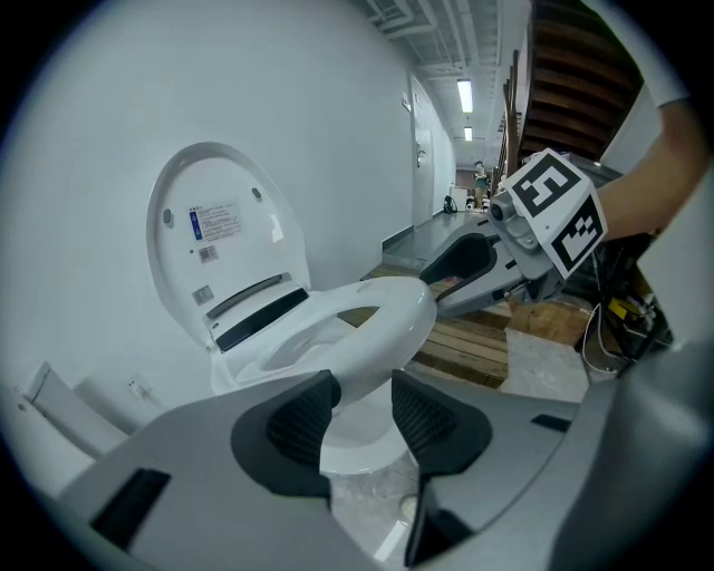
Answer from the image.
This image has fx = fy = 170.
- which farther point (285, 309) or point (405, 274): point (405, 274)
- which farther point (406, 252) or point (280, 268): point (406, 252)
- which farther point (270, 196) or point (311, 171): point (311, 171)
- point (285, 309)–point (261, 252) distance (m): 0.194
